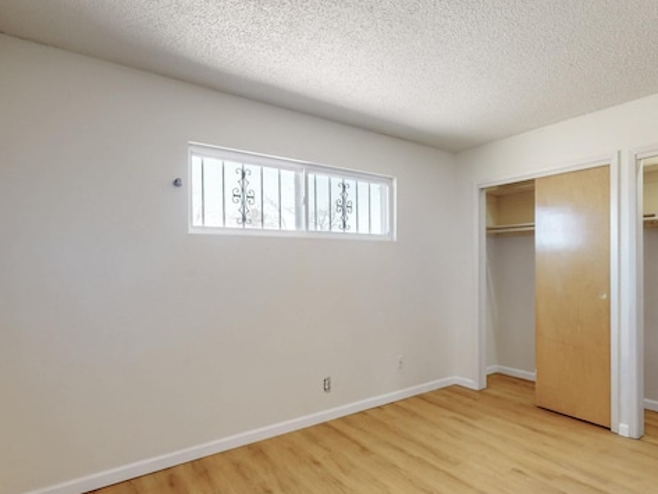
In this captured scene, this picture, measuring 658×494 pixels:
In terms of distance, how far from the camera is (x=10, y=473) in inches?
75.8

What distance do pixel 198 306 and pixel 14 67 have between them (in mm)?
1632

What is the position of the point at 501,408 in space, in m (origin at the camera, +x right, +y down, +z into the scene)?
(1.55, 1.46, 3.35)

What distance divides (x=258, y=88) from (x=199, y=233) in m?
1.07

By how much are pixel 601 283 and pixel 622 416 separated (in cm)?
101

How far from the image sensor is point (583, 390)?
10.1ft

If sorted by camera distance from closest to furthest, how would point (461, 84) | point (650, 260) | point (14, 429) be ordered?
point (14, 429)
point (461, 84)
point (650, 260)

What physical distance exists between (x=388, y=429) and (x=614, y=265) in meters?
2.16

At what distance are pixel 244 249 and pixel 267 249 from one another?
188 mm

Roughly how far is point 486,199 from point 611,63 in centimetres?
194

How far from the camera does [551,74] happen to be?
249cm

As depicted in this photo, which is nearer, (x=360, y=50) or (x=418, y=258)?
(x=360, y=50)

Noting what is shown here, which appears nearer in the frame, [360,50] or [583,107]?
[360,50]

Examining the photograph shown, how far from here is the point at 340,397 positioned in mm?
3196

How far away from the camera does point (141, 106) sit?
240cm

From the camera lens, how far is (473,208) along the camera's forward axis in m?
3.96

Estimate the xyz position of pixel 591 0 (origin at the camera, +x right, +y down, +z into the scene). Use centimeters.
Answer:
(121, -113, 181)

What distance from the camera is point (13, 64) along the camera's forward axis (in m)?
2.04

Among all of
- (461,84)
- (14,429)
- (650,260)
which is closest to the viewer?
(14,429)

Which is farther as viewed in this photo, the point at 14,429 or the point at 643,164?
the point at 643,164

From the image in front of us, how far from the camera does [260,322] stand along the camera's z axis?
279 cm

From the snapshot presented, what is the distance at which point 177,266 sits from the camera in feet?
8.07

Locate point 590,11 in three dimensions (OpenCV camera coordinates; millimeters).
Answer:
(1259, -1128, 1887)
